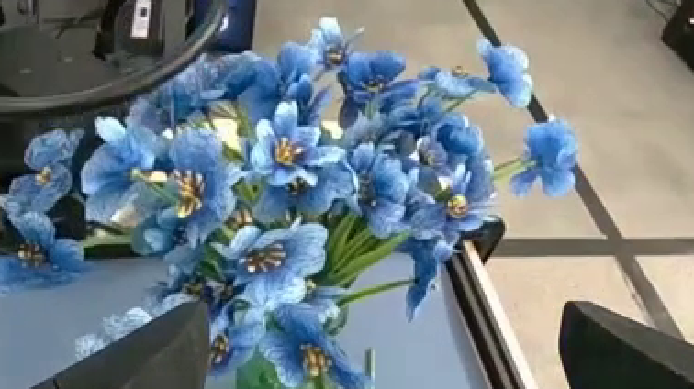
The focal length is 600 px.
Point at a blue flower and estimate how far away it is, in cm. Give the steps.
Pixel: (553, 145)
Edges: (544, 123), (544, 191)
Size in the image = 191 - 123 = 68 px
Real size ~ 3.4 cm
Depth = focal length * real size / size in the image = 600 * 3.4 / 68 = 30.0 cm
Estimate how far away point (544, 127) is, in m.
0.303
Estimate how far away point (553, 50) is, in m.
2.777
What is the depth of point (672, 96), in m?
2.697
